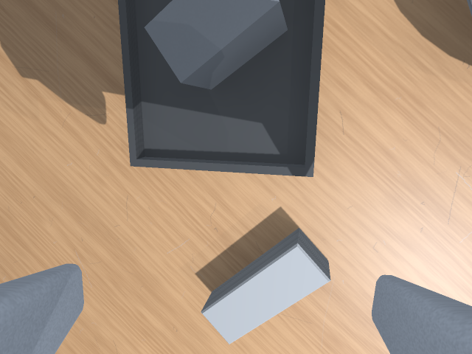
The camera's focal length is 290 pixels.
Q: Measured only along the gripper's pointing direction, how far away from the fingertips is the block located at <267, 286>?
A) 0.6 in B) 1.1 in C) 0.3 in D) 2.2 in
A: D
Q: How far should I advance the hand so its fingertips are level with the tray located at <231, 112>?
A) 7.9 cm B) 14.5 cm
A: A
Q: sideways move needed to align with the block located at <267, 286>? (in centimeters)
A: Right 1.9 cm.
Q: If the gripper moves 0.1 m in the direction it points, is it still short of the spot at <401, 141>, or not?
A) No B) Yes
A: A
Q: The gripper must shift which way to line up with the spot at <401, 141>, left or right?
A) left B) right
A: B
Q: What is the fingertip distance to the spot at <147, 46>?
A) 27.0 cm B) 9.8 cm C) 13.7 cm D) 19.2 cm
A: C
